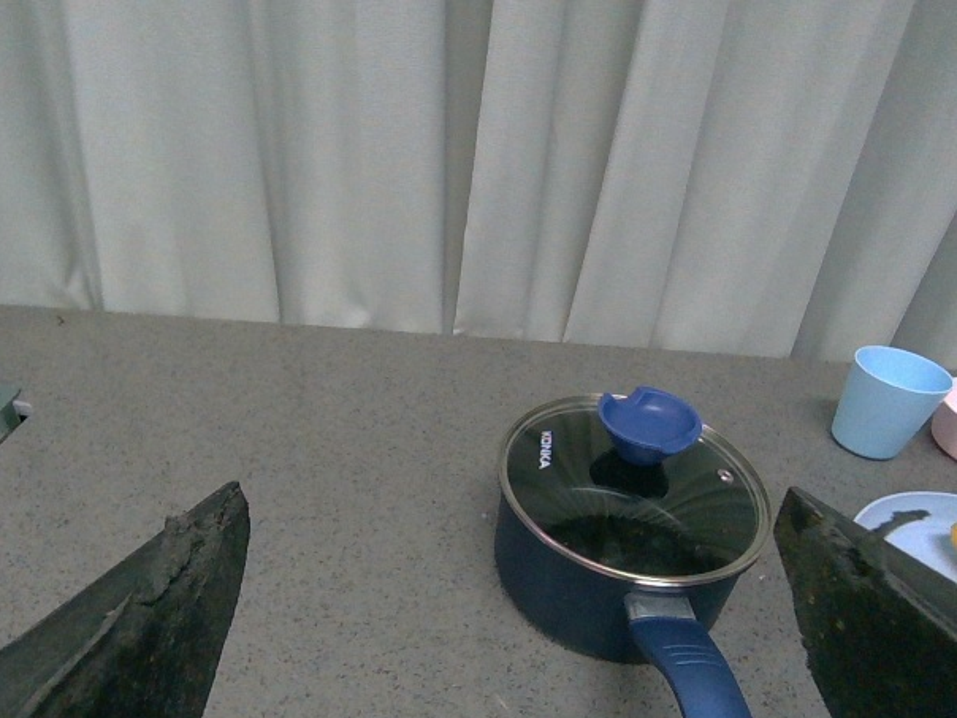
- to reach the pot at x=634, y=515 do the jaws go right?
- Yep
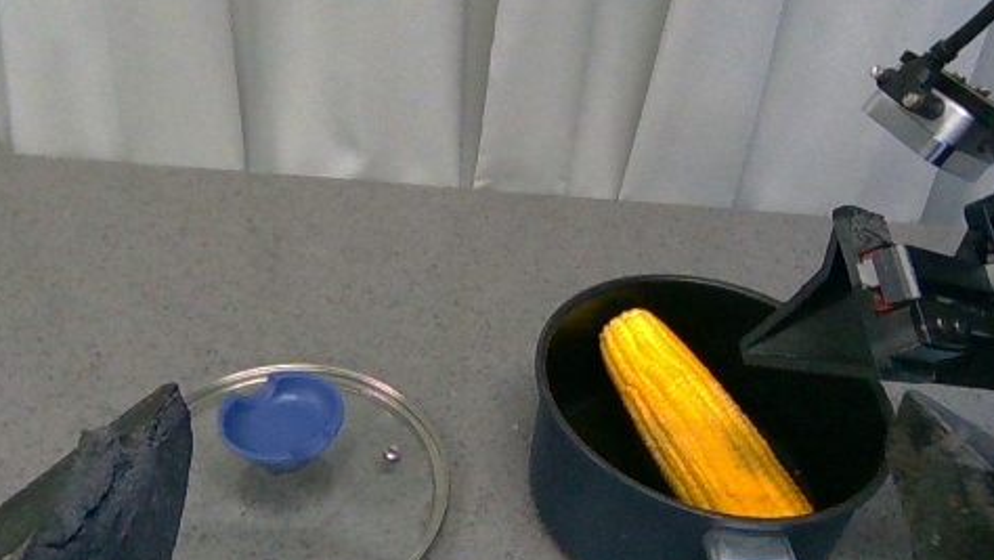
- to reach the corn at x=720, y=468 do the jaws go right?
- Yep
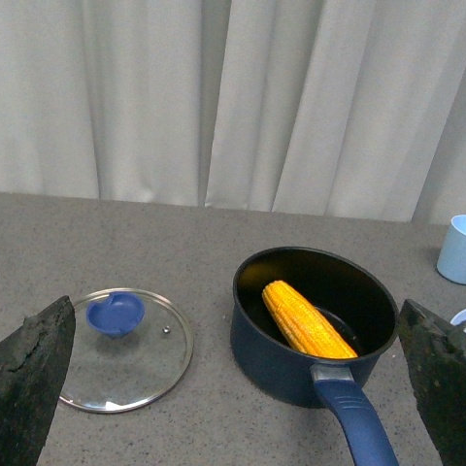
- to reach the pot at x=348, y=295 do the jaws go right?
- Yep
